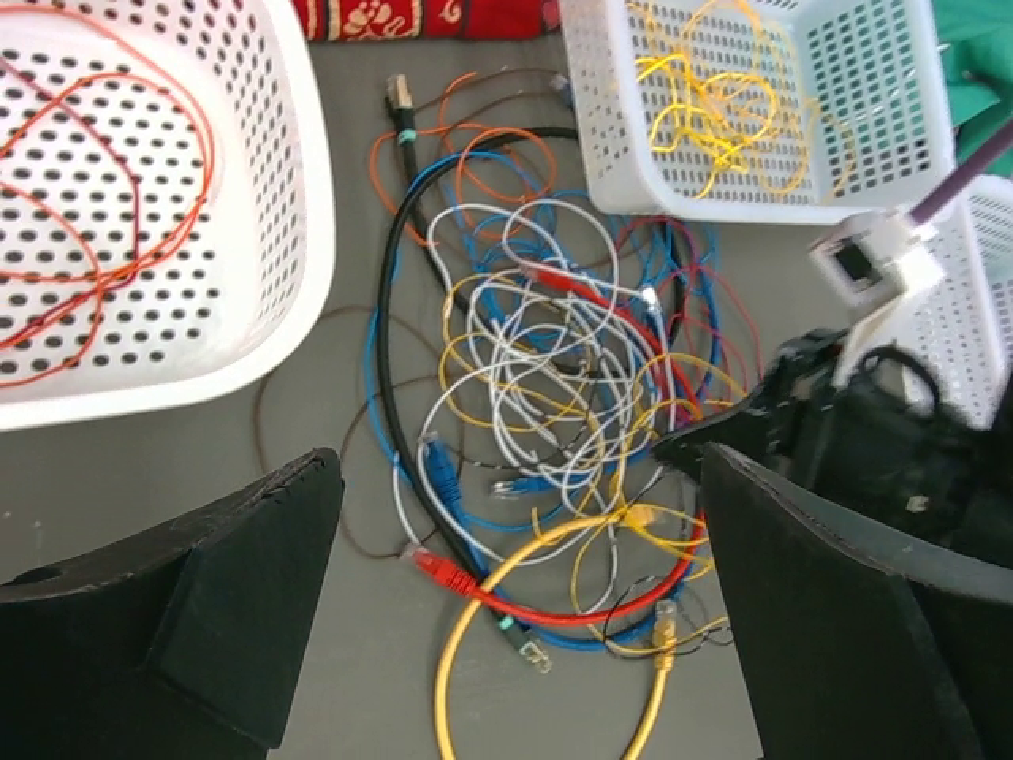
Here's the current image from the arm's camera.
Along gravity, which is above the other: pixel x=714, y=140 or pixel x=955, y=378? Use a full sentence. The one that's higher is pixel x=955, y=378.
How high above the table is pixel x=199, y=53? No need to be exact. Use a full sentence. Relative to the table, the height of pixel x=199, y=53 is 2 cm.
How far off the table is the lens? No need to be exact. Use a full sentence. The lens's height over the table is 35 cm.
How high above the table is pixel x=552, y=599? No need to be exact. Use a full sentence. Pixel x=552, y=599 is 0 cm above the table.
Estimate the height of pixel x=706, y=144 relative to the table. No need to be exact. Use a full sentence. Pixel x=706, y=144 is 2 cm above the table.
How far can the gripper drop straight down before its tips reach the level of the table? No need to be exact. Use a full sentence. The tool tip's height over the table is 22 cm.
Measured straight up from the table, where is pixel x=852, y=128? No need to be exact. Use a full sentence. Measured up from the table, pixel x=852, y=128 is at 5 cm.
